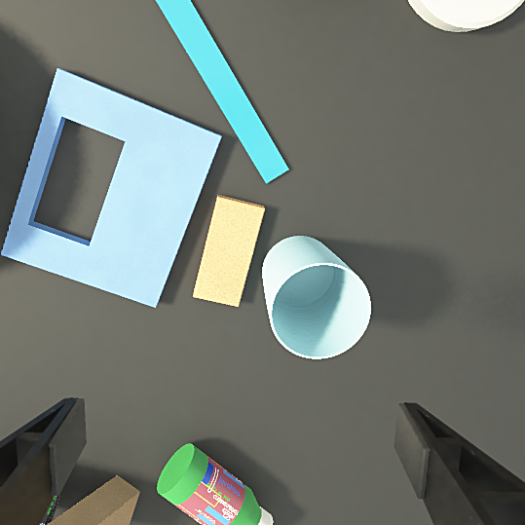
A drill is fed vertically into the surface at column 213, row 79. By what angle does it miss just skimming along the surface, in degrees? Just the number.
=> 90
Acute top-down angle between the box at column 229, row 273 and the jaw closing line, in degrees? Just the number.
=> 77
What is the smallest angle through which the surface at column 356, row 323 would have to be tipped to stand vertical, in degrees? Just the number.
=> 1
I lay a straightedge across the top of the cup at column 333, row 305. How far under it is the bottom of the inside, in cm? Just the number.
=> 8.0
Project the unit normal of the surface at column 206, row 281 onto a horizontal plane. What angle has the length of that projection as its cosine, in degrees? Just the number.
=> 90
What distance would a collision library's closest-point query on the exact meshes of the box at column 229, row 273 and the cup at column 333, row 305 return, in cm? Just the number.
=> 1.1
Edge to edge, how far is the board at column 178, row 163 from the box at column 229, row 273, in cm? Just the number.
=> 1.2
